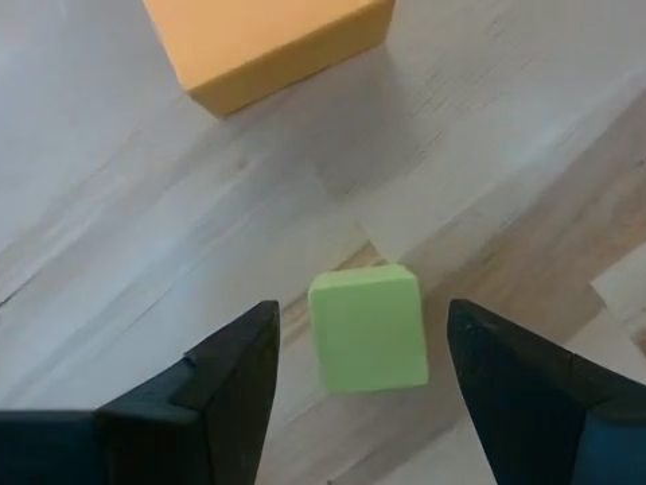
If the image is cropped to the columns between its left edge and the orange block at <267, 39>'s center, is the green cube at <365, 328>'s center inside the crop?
no
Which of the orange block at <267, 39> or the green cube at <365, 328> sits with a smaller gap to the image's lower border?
the green cube
